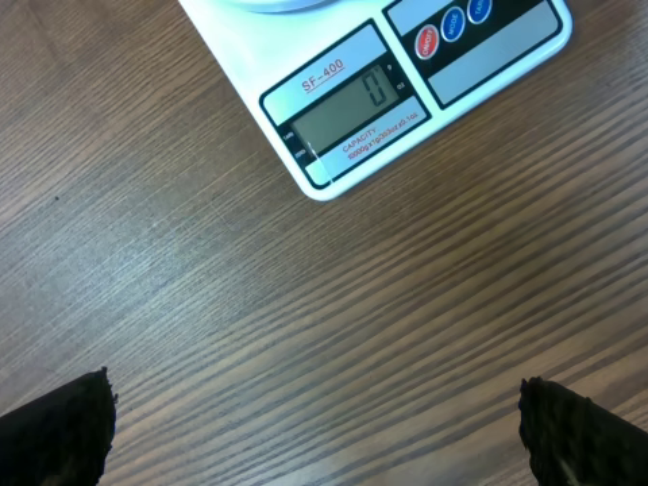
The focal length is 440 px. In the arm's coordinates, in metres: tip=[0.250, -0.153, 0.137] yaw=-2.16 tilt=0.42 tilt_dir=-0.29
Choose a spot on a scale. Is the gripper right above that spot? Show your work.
Scale: pixel (358, 73)
Going straight down, the gripper lands at: (361, 291)
Gap right in the image ~ -0.002 m
Gap up in the image ~ 0.111 m
Image right, in the arm's axes = (cos(yaw), sin(yaw)) = (cos(-2.16), sin(-2.16)) = (-0.556, -0.831)
Image up, in the arm's axes = (-sin(yaw), cos(yaw)) = (0.831, -0.556)
Move = gap right * image right + gap up * image up = -0.002 * (-0.556, -0.831) + 0.111 * (0.831, -0.556) = (0.093, -0.060) m
Goal = tip + move = (0.250, -0.153) + (0.093, -0.060) = (0.343, -0.213) m
Length of the move = sqrt(0.093**2 + (-0.060)**2) = 0.111 m
Lined up (within 0.02 m)? 0.111 >= 0.02, so no
